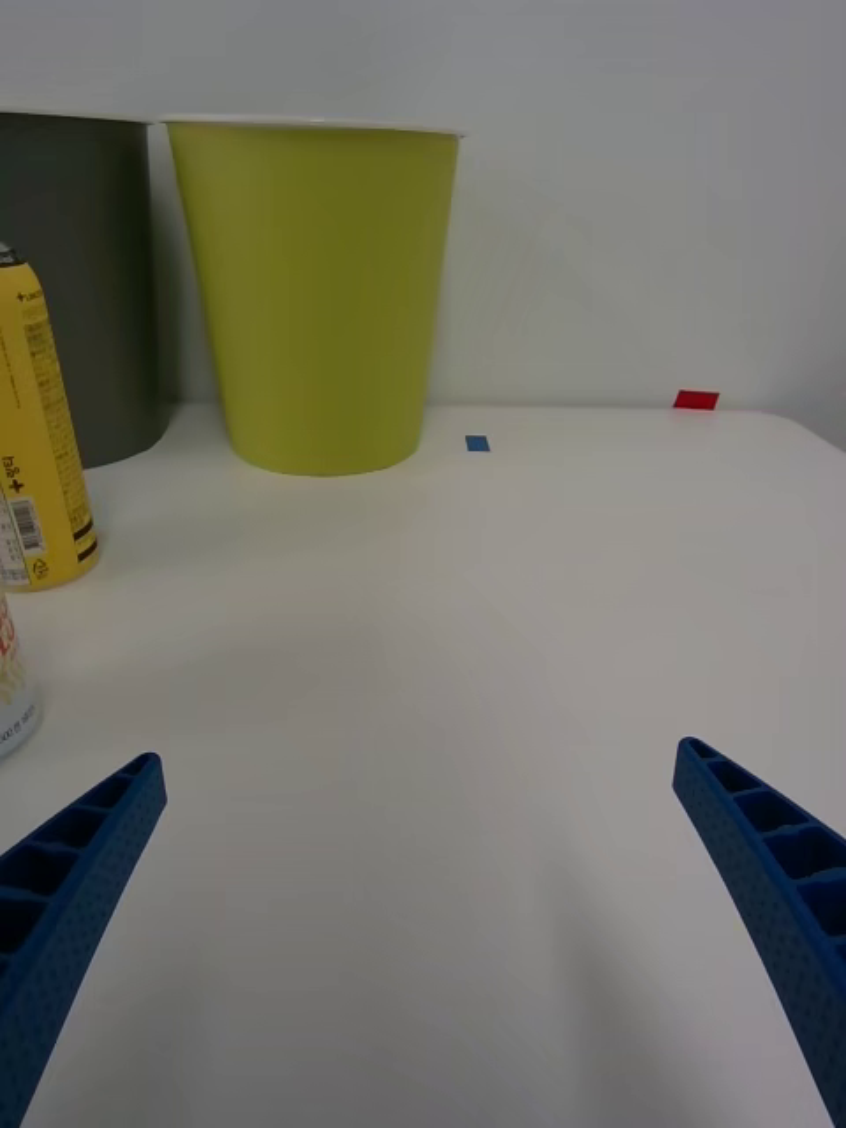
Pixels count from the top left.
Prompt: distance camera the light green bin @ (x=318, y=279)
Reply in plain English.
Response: The depth of the light green bin @ (x=318, y=279) is 44.6cm.

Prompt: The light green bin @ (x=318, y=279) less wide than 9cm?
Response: No.

